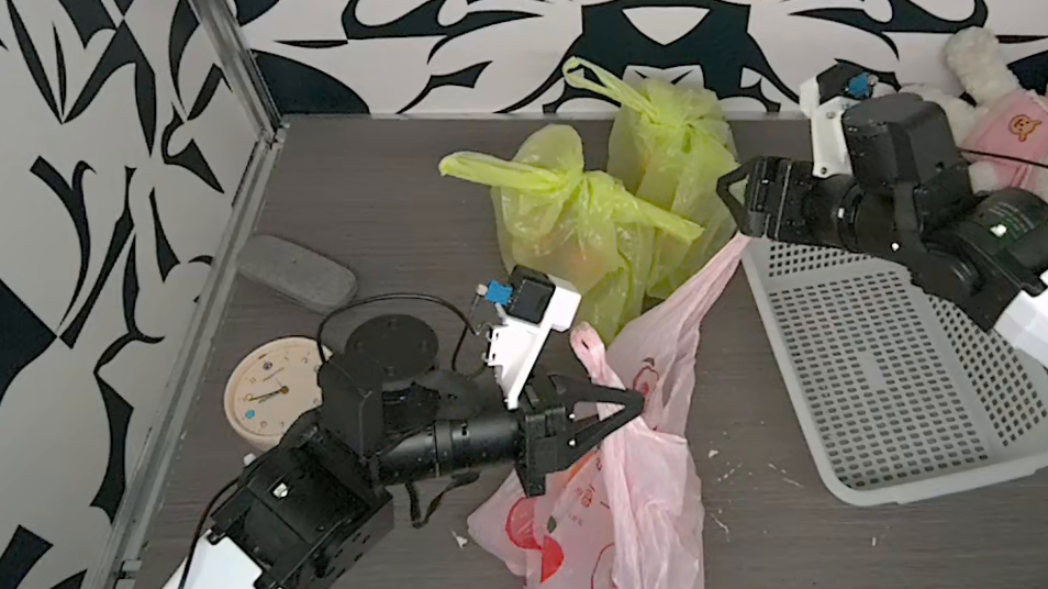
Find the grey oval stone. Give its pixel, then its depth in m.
(320, 284), 1.008 m
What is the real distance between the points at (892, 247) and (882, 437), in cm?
40.6
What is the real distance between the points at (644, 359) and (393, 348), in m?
0.345
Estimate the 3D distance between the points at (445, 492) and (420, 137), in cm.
71.4
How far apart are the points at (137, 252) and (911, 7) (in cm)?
102.2
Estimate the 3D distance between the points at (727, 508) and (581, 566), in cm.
21.5
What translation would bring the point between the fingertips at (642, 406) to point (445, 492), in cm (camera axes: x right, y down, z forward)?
-14.5, 6.0, -1.7
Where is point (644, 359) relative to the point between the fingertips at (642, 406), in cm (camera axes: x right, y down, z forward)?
0.5, 0.0, 18.4
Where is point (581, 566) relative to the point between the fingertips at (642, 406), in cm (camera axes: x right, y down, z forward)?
-5.0, 15.9, 8.6
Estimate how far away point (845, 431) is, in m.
0.921
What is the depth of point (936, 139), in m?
0.545
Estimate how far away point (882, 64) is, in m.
1.213
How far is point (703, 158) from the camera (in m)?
0.964
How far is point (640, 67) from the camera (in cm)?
122.0
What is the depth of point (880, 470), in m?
0.891
